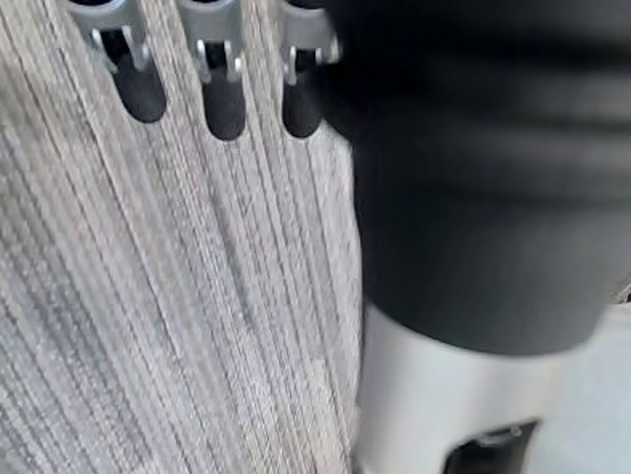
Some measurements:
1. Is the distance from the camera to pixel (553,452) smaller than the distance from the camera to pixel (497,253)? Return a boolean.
false
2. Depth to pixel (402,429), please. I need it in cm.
7.6
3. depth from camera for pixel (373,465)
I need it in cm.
8.1
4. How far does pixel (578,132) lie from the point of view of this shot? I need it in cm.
5.5
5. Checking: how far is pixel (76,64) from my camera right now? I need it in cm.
34.0
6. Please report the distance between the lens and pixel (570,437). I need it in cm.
61.4
